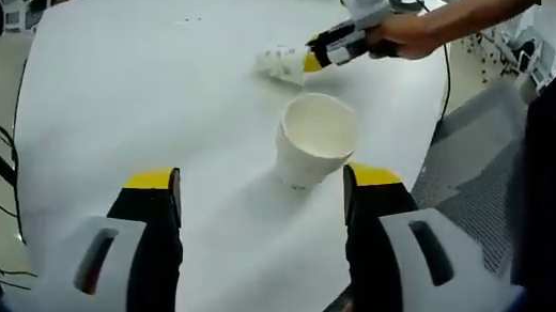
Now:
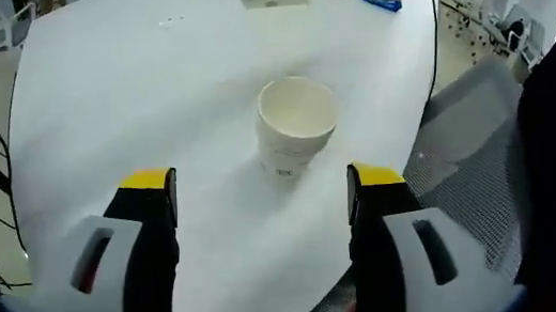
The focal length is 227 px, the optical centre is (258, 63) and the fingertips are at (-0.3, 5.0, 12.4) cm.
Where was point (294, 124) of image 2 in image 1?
[315, 142]
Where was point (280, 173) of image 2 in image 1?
[295, 188]
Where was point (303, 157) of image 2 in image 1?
[319, 175]
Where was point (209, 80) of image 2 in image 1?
[226, 87]
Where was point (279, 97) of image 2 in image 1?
[303, 115]
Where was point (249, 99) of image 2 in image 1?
[267, 110]
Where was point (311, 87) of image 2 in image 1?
[334, 106]
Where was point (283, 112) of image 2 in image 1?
[305, 130]
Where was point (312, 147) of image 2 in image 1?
[329, 166]
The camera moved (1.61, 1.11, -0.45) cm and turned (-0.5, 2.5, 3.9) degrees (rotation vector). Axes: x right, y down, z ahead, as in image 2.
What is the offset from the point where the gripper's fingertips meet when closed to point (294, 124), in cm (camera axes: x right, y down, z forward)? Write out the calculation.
Match in image 1: (315, 142)
Lens distortion: too large to triangulate
Depth ≈ 18.3 cm
Right of the camera ≈ 3.0 cm
Down from the camera ≈ 5.1 cm
From the fingertips = (right, down, depth) − fingertips = (3.0, 5.1, 18.3) − (-0.3, 5.0, 12.4) = (3.3, 0.1, 5.9) cm
Between the fingers? no
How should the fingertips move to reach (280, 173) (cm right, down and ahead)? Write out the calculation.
Match in image 1: (295, 188)
Lens distortion: too large to triangulate
Depth ≈ 22.4 cm
Right of the camera ≈ 2.4 cm
Down from the camera ≈ 11.9 cm
From the fingertips = (right, down, depth) − fingertips = (2.4, 11.9, 22.4) − (-0.3, 5.0, 12.4) = (2.7, 6.9, 10.0) cm
Between the fingers? no
